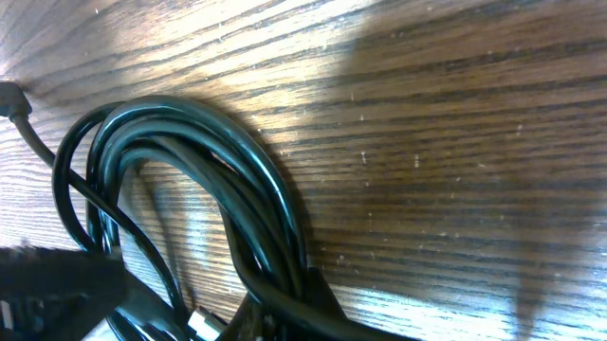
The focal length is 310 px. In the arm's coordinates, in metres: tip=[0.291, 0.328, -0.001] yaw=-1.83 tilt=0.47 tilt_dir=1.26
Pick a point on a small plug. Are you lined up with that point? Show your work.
Small plug: pixel (15, 105)
Spot straight below the gripper: (310, 267)
Offset right in the image ≈ -0.147 m
Offset up in the image ≈ 0.041 m
Image right, in the arm's axes = (cos(yaw), sin(yaw)) = (cos(-1.83), sin(-1.83)) = (-0.256, -0.967)
Image up, in the arm's axes = (-sin(yaw), cos(yaw)) = (0.967, -0.256)
Move = offset right × image right + offset up × image up = -0.147 × (-0.256, -0.967) + 0.041 × (0.967, -0.256) = (0.077, 0.132) m
New position = tip + move = (0.291, 0.328) + (0.077, 0.132) = (0.368, 0.460) m
Length of the move = √(0.077² + 0.132²) = 0.153 m
Lined up (within 0.02 m)? 0.153 ≥ 0.02, so no
